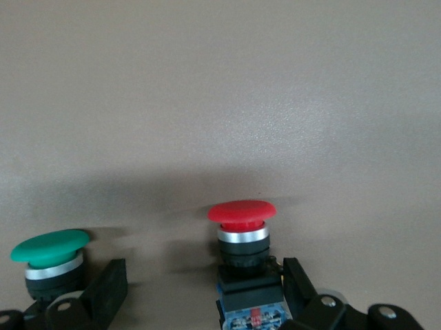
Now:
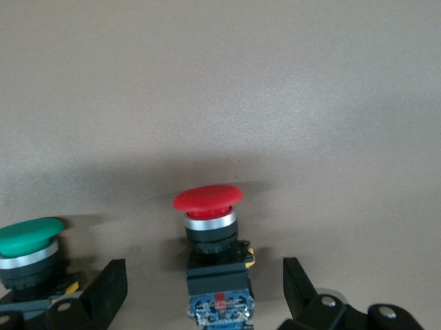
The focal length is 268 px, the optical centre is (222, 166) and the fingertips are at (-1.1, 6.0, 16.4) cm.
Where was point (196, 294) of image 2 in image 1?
[232, 310]
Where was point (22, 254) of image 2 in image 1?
[50, 266]
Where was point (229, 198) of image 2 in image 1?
[263, 212]
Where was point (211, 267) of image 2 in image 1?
[246, 281]
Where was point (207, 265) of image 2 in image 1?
[242, 279]
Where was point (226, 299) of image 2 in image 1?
[262, 314]
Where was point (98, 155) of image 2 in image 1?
[124, 168]
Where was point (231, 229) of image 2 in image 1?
[264, 243]
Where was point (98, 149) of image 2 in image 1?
[124, 163]
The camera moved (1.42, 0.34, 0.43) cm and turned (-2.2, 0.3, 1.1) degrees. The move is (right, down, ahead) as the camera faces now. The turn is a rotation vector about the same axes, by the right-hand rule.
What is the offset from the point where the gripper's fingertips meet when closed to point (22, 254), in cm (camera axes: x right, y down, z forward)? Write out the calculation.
In image 1: (50, 266)
Lens distortion: small
Corrected for the turn = (50, 266) rotated by (2.2, -0.3, -1.1) degrees = (52, 258)
Disparity in x = 52 - 22 = 30 px
Pixels from centre = 52 - 222 = -170 px
Depth = (focal length * move right - pixels from centre * move ahead) / disparity = (268 * 1.42 - (-170) * 0.43) / 30 = (380.56 - (-73.1)) / 30 = 453.66 / 30 = 15.1 cm
Right of the camera: about -11.4 cm
Down from the camera: about 5.1 cm
From the fingertips = (right, down, depth) - fingertips = (-11.4, 5.1, 15.1) - (-1.1, 6.0, 16.4) = (-10.3, -0.9, -1.3) cm
Would closing now pinch that exact spot? no
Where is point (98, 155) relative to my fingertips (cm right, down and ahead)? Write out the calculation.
In image 1: (124, 168)
Lens distortion: small
Corrected for the turn = (124, 168) rotated by (2.2, -0.3, -1.1) degrees = (122, 160)
Disparity in x = 122 - 98 = 24 px
Pixels from centre = 122 - 222 = -100 px
Depth = (focal length * move right - pixels from centre * move ahead) / disparity = (268 * 1.42 - (-100) * 0.43) / 24 = (380.56 - (-43)) / 24 = 423.56 / 24 = 17.6 cm
Right of the camera = (x - centre x) * depth / focal length = (98 - 222) * 17.6 / 268 = -8.1 cm
Down from the camera = (y - centre y) * depth / focal length = (155 - 166) * 17.6 / 268 = -0.7 cm
From the fingertips = (right, down, depth) - fingertips = (-8.1, -0.7, 17.6) - (-1.1, 6.0, 16.4) = (-7.0, -6.7, 1.2) cm
Would closing now pinch that exact spot? no
